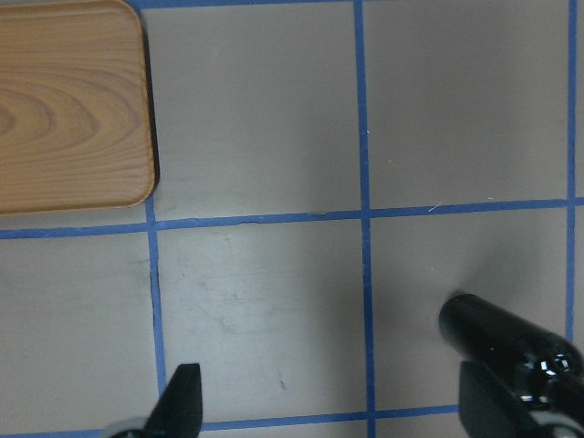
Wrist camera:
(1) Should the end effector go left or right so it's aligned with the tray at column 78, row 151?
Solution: left
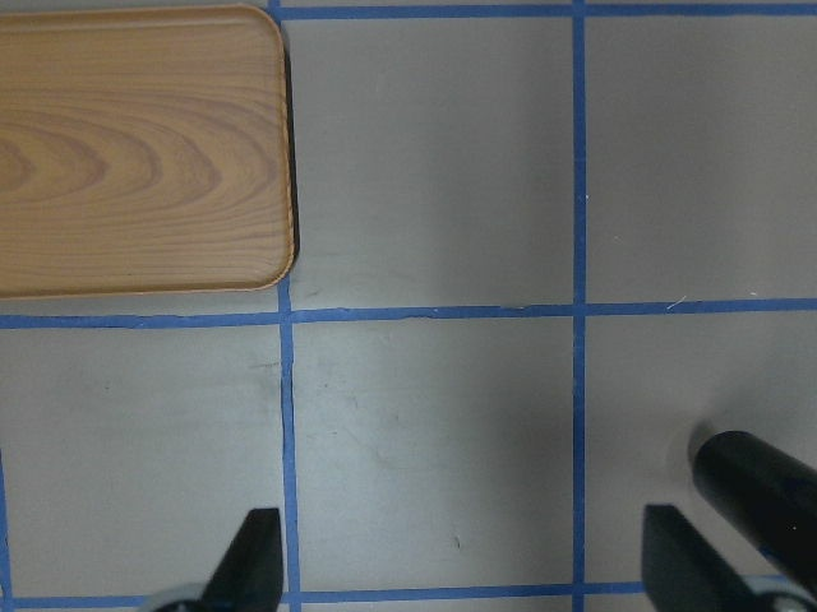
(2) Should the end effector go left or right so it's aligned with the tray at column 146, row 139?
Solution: left
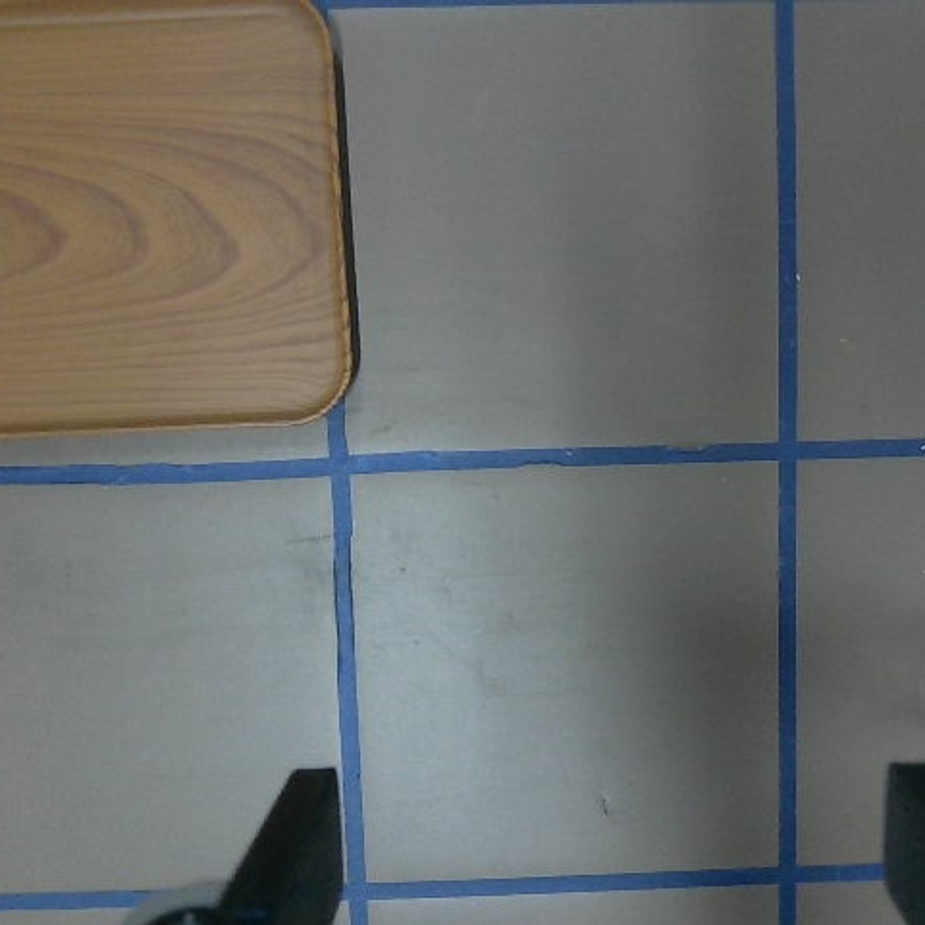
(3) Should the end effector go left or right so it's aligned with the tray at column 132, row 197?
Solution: left
